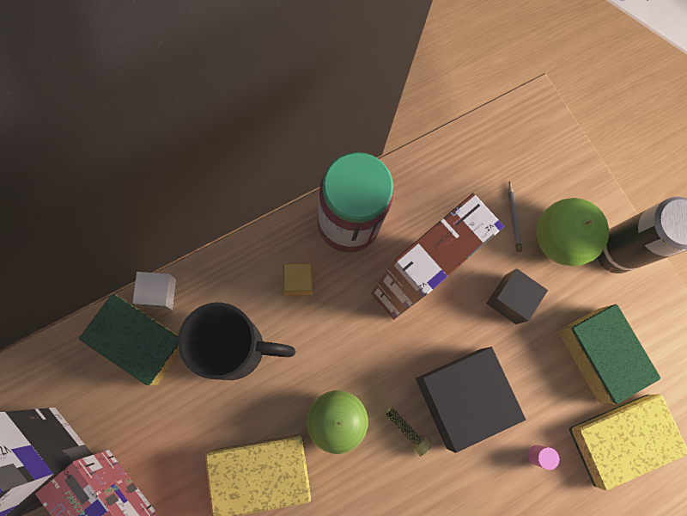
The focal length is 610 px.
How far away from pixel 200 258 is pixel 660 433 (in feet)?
1.748

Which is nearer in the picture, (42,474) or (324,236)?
(42,474)

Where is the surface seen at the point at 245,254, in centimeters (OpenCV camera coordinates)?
(-11.1, -0.3, 68.3)

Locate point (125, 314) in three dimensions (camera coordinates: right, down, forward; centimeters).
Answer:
(-22.5, 5.8, 62.4)

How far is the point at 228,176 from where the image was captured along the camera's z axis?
117.2 cm

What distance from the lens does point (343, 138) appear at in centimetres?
131.4

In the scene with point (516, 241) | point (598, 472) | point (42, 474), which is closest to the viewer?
point (42, 474)

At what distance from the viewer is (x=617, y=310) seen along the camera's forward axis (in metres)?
0.654

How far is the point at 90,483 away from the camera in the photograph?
0.533 meters

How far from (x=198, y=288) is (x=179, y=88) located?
295 mm

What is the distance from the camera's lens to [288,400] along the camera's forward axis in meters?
0.654

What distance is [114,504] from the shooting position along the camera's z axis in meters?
0.546

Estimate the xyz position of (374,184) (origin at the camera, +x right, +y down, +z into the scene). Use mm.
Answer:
(29, -69, 566)

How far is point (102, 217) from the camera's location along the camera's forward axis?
104.4 cm

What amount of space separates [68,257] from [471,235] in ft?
2.878

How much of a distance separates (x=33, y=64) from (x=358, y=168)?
357 mm

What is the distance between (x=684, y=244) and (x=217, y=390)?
1.610 ft

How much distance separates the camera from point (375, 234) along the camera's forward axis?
2.127 ft

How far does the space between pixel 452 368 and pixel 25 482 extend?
0.397m

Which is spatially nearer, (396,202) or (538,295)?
(538,295)

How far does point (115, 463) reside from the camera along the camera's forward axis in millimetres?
619

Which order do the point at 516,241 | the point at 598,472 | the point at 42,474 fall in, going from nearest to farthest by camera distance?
the point at 42,474, the point at 598,472, the point at 516,241
